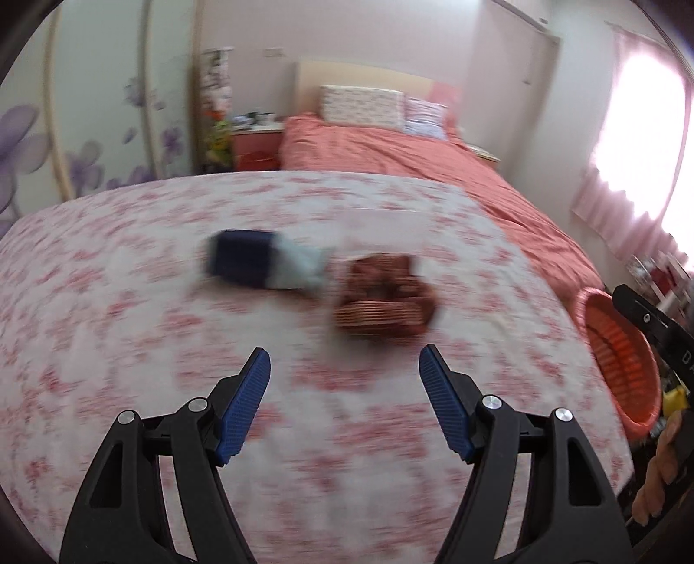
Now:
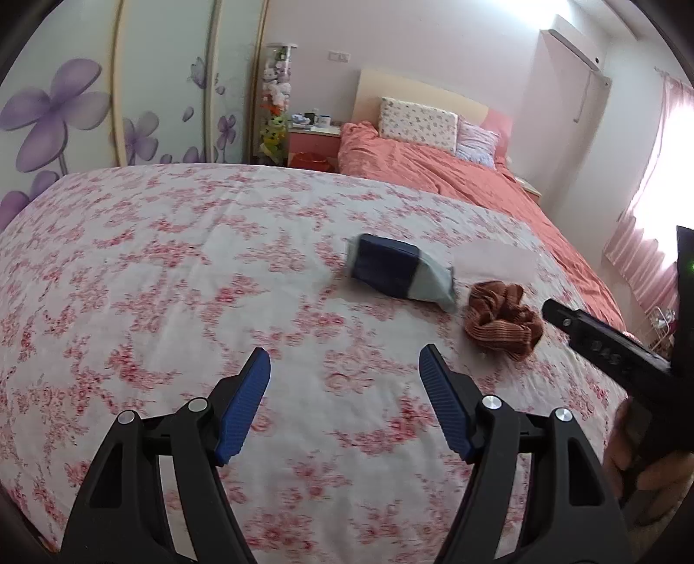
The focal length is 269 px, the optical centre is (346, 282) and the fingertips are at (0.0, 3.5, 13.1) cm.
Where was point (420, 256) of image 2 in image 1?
[274, 242]
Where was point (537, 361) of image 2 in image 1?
[445, 342]
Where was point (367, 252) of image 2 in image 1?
[225, 248]
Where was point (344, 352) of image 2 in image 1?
[195, 351]
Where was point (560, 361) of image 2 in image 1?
[483, 337]
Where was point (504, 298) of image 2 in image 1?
[386, 272]
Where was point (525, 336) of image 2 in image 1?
[410, 315]
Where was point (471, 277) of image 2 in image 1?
[358, 253]
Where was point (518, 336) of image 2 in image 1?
[397, 316]
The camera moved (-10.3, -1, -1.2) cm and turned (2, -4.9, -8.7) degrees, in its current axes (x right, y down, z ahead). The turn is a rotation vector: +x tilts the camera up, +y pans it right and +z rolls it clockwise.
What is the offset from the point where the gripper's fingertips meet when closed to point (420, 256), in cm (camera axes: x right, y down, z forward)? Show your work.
Match in image 1: (274, 242)
Lens distortion: small
With the camera's turn undone = (274, 242) rotated by (-2, 4.9, 8.7) degrees = (304, 244)
Parallax in x = 304 - 420 = -116 px
Pixels from centre = 304 - 346 = -42 px
Depth = (focal length * move right - pixels from centre * move ahead) / parallax = (269 * (-10.3) - (-42) * (-1.2)) / (-116) = (-2770.7 - 50.4) / (-116) = -2821.1 / (-116) = 24.3 cm
Right of the camera ~ 6.9 cm
Down from the camera ~ -2.5 cm
From the fingertips = (right, down, depth) - fingertips = (6.9, -2.5, 24.3) - (0.0, 3.5, 13.1) = (6.9, -6.0, 11.2) cm
Between the fingers? no
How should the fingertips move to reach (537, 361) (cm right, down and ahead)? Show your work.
Match in image 1: (445, 342)
Lens distortion: too large to triangulate
Estimated depth ~ 21.6 cm
Right of the camera ~ 19.8 cm
Down from the camera ~ 8.2 cm
From the fingertips = (right, down, depth) - fingertips = (19.8, 8.2, 21.6) - (0.0, 3.5, 13.1) = (19.8, 4.7, 8.5) cm
Between the fingers? no
